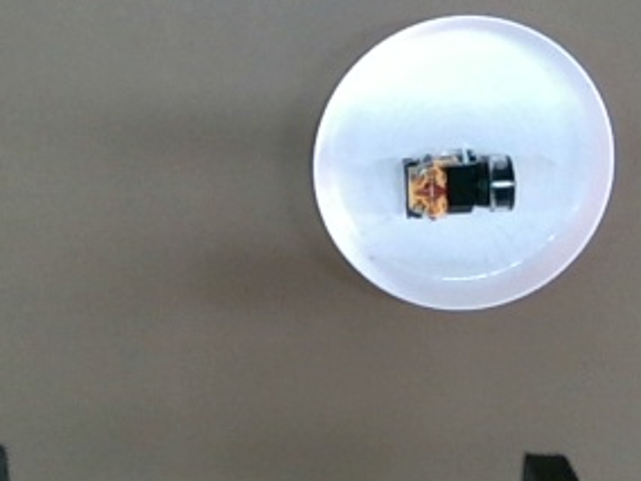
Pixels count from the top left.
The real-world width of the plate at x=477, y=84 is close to 18.6 centimetres.
